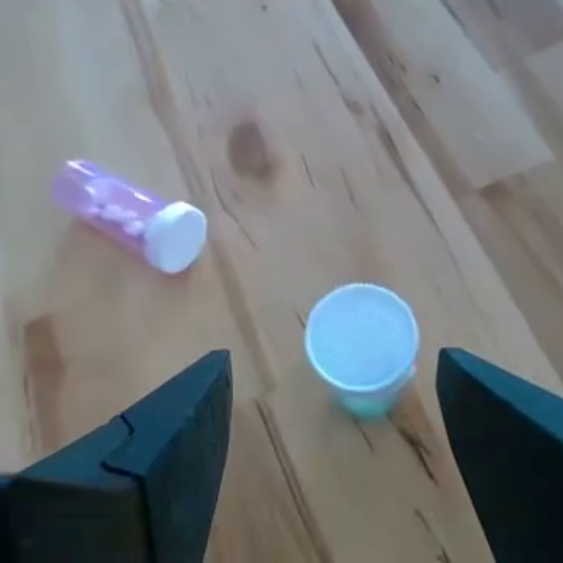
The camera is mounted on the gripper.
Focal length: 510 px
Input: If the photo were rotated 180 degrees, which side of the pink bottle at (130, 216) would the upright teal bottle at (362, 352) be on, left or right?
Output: left
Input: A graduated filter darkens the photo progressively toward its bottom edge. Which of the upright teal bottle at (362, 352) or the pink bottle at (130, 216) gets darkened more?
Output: the upright teal bottle
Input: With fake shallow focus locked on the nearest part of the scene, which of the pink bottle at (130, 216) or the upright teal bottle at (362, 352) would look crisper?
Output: the upright teal bottle
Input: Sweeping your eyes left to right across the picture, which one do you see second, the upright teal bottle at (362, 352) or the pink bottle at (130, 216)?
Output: the upright teal bottle
